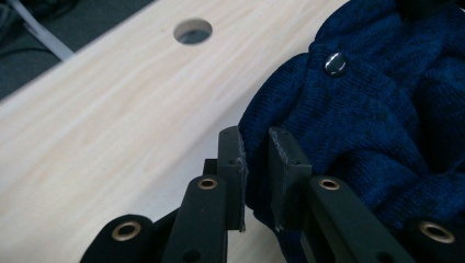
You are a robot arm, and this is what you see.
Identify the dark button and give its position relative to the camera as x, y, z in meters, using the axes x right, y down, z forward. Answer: 0.050, -0.033, 0.114
